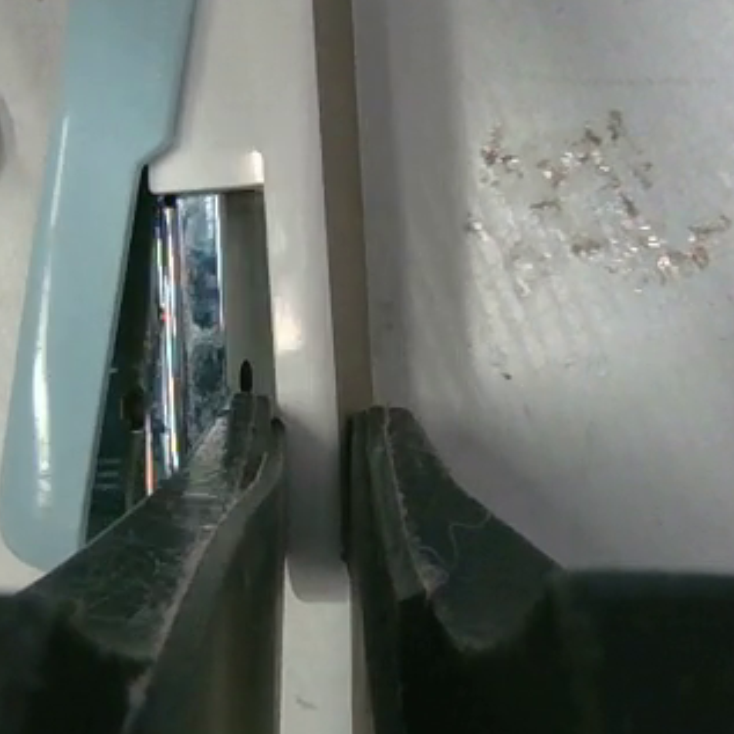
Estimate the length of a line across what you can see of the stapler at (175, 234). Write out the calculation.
Real span ≈ 4.9 cm
Edges: (38, 215), (361, 260)
Span in the image = √((361 - 38)² + (260 - 215)²) = 326 px
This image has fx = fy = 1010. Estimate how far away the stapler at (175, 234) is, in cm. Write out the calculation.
Depth = focal length · real span / span in the image = 1010 · 4.9 / 326 = 15.2 cm
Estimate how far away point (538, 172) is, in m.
0.153
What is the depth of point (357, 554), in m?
0.135
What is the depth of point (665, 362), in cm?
14.3
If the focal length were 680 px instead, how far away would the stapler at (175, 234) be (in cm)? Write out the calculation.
Depth = focal length · real span / span in the image = 680 · 4.9 / 326 = 10.2 cm
